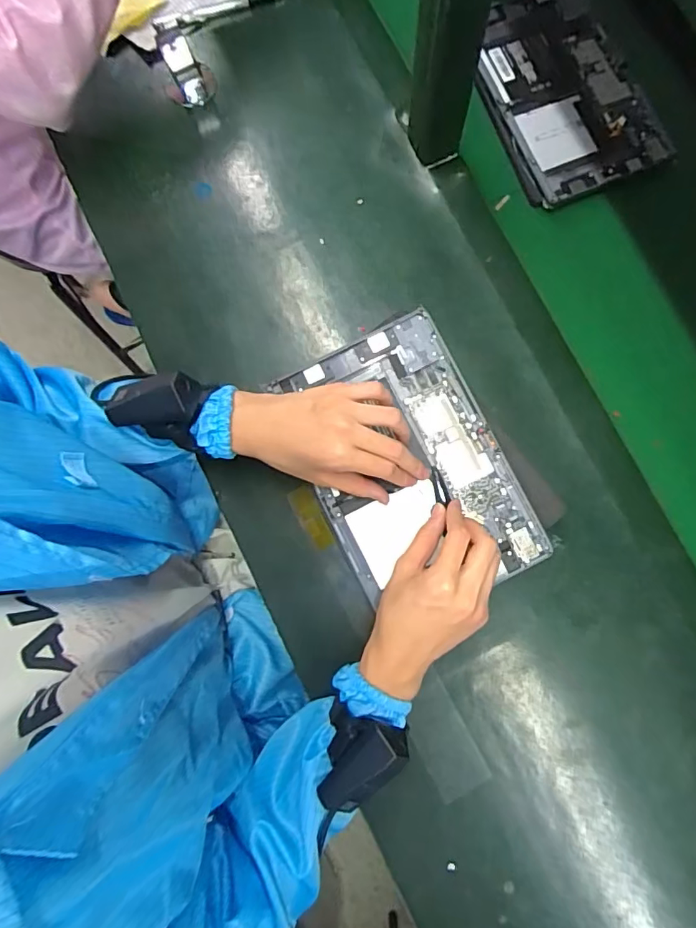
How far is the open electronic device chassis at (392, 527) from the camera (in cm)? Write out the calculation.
Opposite edges: (372, 331), (499, 583)
Actual span: about 25.7 cm
Span in pixels = sqrt((499 - 372)^2 + (583 - 331)^2) = 282 px
Focal length: about 480 px
Distance = focal length * actual span / span in pixels = 480 * 25.7 / 282 = 43.7 cm
